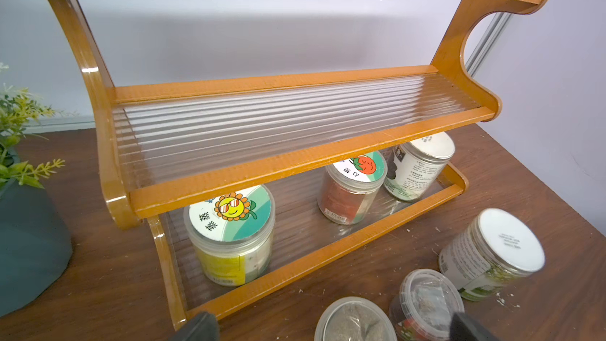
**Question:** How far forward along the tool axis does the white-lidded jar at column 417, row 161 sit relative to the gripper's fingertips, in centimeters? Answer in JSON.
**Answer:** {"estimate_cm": 27.3}

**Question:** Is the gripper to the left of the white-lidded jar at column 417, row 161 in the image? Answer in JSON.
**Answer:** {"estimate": true}

